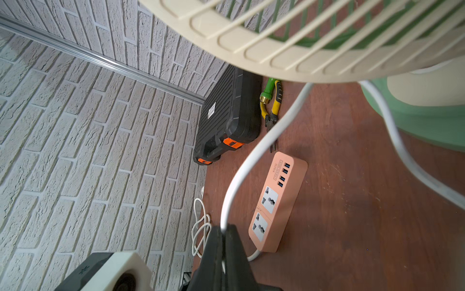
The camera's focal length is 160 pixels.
Determine the length of the power strip. I need it in m. A rough figure will do. ~0.16 meters
